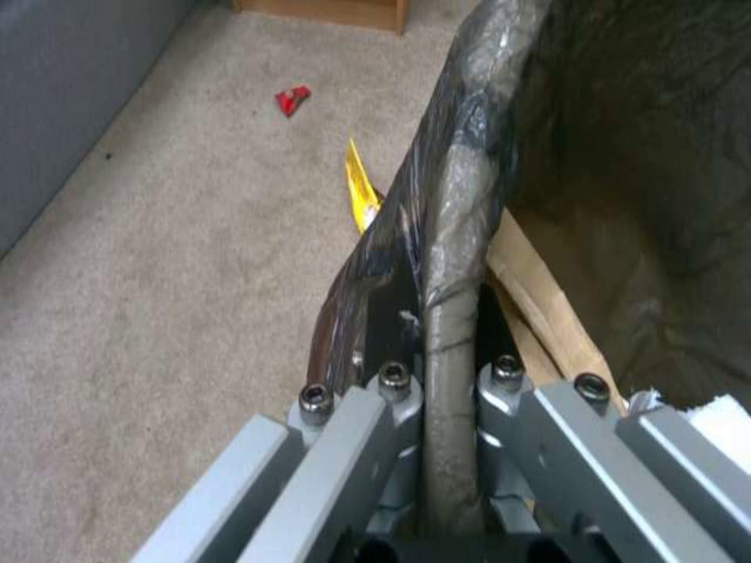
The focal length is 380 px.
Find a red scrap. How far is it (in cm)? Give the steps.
Position in the image: (288, 98)
Edge pixels: (280, 108), (303, 85)
Apparent size = √((303 - 280)² + (108 - 85)²) = 33 px
Physical size ≈ 6.3 cm
Distance from the camera = focal length · physical size / apparent size = 380 · 6.3 / 33 = 72.5 cm
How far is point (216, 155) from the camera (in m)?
0.630
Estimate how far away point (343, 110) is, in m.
0.704
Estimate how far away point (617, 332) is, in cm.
21.1
